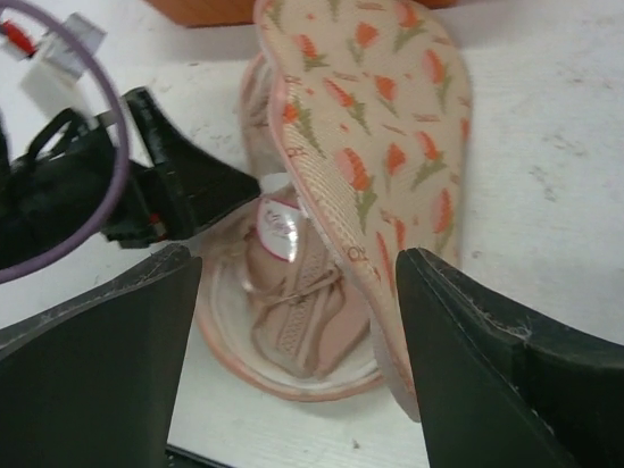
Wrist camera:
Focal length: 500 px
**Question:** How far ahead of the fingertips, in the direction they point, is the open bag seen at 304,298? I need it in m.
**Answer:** 0.083 meters.

